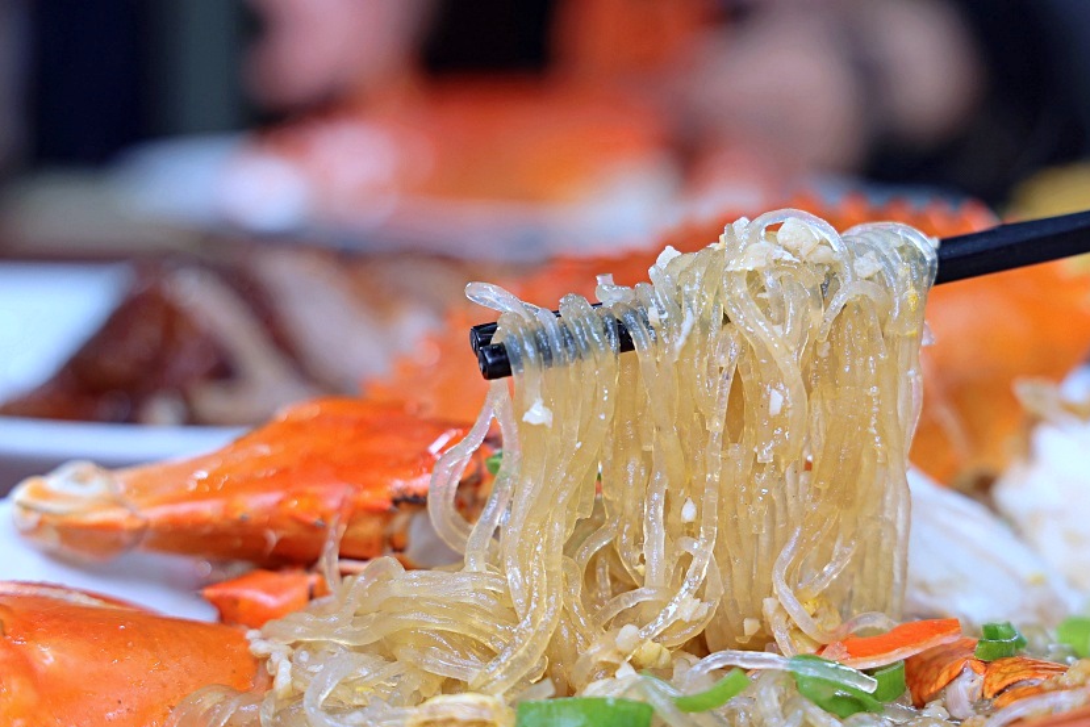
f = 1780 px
**Question:** What distance separates the crab pincer at (x=255, y=489) from the chopped green onion at (x=589, y=723) (m)?
**Answer:** About 0.084 m.

**Question:** Which is nearest the camera out of the chopped green onion at (x=589, y=723) and the surface at (x=78, y=522)?
**Answer:** The chopped green onion at (x=589, y=723).

**Question:** How far off is the crab pincer at (x=255, y=489) from whoever took this picture (m)?
**Answer:** About 0.297 m.

**Question:** Estimate how far from the lens the surface at (x=902, y=285) is. [m]
**Answer:** About 0.274 m.

**Question:** Tell me the distance from the viewpoint to the surface at (x=794, y=588). [m]
**Answer:** About 0.275 m.

**Question:** The surface at (x=794, y=588) to the surface at (x=78, y=522), how far (m)?
**Answer:** About 0.124 m.

